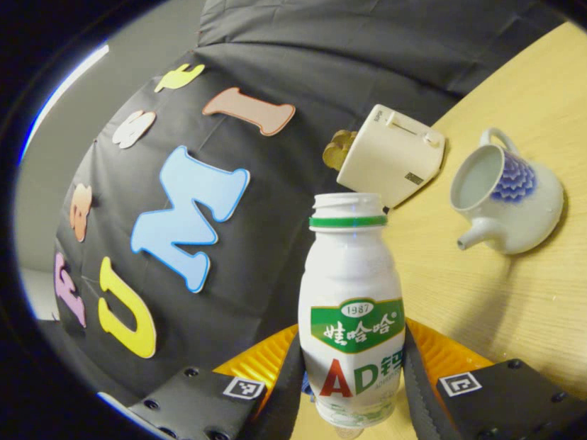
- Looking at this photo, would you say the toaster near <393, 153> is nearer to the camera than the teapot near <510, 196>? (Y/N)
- N
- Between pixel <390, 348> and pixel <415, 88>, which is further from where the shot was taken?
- Pixel <415, 88>
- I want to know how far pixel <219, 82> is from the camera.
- 0.677 meters
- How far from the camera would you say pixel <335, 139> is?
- 0.459 meters
